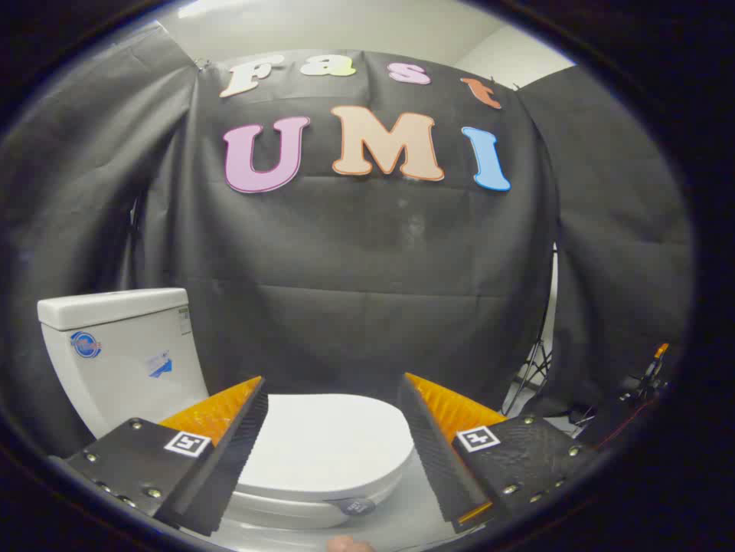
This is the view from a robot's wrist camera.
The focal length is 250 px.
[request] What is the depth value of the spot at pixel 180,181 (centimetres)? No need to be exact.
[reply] 65 cm.
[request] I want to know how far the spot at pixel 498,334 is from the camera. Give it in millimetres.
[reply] 728 mm.
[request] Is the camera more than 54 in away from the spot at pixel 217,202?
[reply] No.
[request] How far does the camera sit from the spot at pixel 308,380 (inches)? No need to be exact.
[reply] 27 in.
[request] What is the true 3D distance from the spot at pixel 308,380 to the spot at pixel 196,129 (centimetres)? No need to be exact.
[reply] 117 cm.
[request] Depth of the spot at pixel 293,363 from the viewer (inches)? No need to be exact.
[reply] 27 in.
